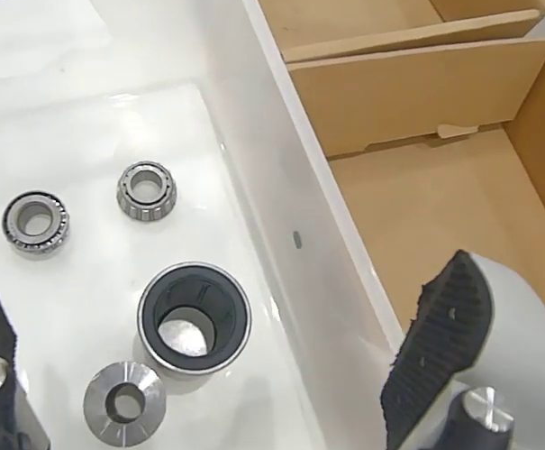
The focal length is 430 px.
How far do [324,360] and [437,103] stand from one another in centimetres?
19.0

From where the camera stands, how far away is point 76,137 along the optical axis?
0.905 feet

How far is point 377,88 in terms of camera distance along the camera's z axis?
0.916 feet

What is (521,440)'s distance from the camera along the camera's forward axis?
0.082 m

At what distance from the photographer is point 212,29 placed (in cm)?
27.0

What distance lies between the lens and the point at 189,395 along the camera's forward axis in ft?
0.775

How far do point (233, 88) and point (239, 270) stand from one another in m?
0.113

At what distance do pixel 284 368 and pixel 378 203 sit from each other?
0.428 ft

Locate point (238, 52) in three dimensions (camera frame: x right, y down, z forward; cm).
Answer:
(-2.1, -9.8, 24.8)

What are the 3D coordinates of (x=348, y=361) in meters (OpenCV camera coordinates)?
(0.035, 0.065, 0.208)

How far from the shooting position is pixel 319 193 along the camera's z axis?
0.197 m

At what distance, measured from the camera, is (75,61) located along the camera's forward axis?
25.7cm

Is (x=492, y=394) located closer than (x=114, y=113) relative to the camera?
Yes

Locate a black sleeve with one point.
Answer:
[194, 315]

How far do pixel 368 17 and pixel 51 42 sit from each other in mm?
253

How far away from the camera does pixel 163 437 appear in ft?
0.740

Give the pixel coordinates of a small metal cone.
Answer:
(124, 404)

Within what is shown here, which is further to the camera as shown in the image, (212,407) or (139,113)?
(139,113)

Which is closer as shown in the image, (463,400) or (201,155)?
(463,400)
